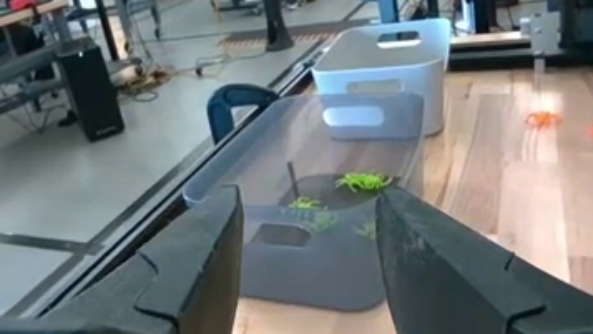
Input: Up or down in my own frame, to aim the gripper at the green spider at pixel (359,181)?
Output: down
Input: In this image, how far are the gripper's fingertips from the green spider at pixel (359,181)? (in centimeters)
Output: 38.4
